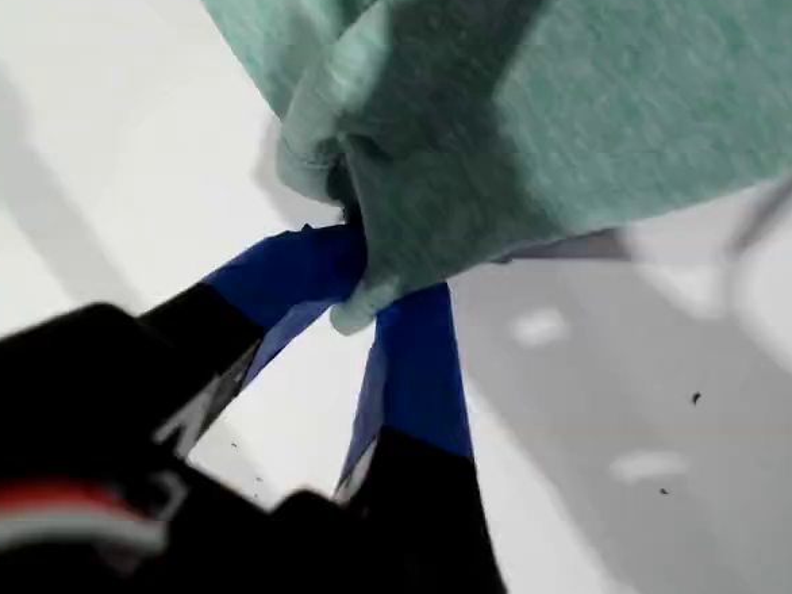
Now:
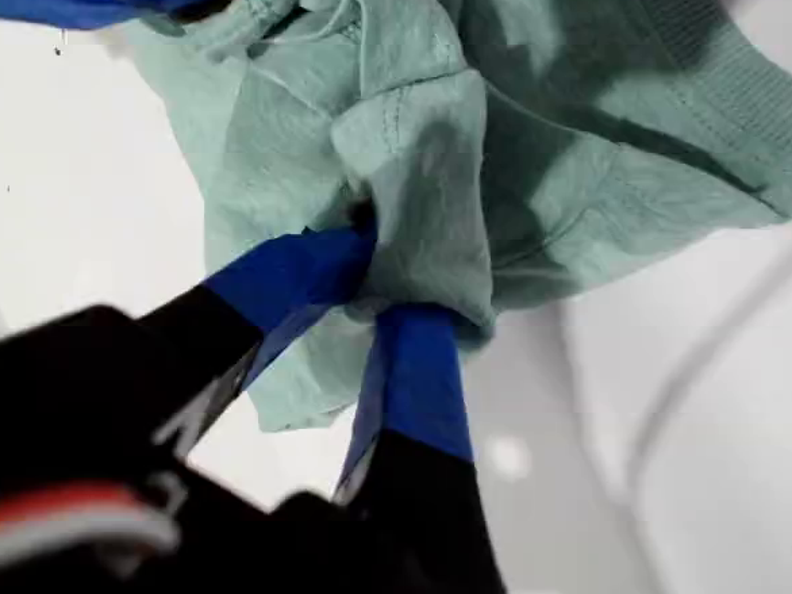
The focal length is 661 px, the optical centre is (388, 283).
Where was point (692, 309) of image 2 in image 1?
out of view
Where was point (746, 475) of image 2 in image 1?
out of view
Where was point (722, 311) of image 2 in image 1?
out of view
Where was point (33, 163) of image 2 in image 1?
out of view
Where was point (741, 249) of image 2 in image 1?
out of view
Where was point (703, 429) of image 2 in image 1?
out of view
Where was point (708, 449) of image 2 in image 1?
out of view
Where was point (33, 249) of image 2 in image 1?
out of view
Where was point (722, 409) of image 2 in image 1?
out of view
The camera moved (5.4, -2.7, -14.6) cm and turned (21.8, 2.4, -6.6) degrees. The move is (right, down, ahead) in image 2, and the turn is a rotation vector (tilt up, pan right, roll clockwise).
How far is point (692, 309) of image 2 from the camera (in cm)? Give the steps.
Same point in image 1: out of view, so can't triangulate
Estimated depth ≈ 18.6 cm
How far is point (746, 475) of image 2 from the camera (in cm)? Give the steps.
Same point in image 1: out of view, so can't triangulate
Estimated depth ≈ 18.9 cm
